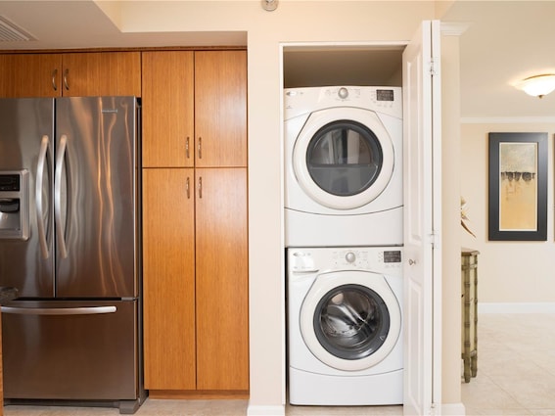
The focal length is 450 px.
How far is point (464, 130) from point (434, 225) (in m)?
3.38

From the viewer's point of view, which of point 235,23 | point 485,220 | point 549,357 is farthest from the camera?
point 485,220

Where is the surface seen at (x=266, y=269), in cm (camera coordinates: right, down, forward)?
(-6, 34, 250)

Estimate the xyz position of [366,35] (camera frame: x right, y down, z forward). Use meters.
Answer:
(0.49, -0.95, 2.47)

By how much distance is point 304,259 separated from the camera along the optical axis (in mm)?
2572

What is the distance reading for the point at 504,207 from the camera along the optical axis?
16.4 feet

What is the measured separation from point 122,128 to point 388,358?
201cm

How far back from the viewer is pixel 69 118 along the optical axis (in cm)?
256

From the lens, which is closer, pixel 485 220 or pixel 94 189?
pixel 94 189

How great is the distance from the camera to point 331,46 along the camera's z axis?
2.50m

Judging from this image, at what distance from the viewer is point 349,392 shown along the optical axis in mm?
2579

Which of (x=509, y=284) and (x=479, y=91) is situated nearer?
(x=479, y=91)

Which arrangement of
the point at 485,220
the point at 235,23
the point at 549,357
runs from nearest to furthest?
1. the point at 235,23
2. the point at 549,357
3. the point at 485,220

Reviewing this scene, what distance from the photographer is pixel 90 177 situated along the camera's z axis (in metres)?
2.57

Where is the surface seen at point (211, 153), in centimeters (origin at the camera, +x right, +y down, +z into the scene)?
(-39, -33, 269)

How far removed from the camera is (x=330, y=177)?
8.45ft

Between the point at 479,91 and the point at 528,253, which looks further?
the point at 528,253

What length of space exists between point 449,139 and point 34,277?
97.0 inches

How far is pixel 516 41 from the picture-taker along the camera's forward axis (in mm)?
2806

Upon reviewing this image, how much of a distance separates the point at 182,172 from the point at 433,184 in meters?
1.43

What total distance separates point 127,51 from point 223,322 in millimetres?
1725

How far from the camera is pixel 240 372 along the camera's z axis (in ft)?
8.81

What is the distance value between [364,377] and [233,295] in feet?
2.92
